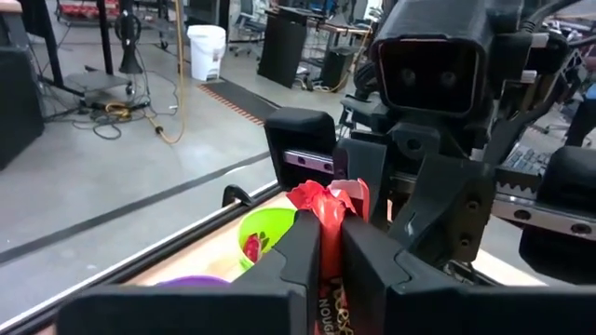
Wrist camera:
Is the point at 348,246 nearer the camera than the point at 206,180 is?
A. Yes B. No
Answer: A. Yes
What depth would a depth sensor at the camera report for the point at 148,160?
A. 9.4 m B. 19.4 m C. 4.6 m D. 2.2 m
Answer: D. 2.2 m
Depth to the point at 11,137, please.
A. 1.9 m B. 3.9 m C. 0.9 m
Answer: A. 1.9 m
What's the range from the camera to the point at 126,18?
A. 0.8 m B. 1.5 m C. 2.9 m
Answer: C. 2.9 m
